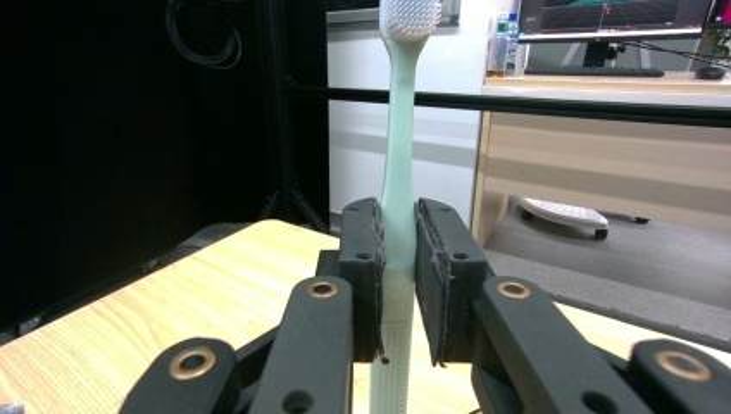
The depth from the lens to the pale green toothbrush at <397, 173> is 0.1 metres.
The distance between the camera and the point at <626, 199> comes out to 1.2 metres.
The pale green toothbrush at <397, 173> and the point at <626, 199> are 1.4 metres apart.
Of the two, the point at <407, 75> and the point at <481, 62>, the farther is the point at <481, 62>.
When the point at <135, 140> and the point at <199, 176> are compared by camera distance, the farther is the point at <199, 176>.
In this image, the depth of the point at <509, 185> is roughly 1.4 metres.
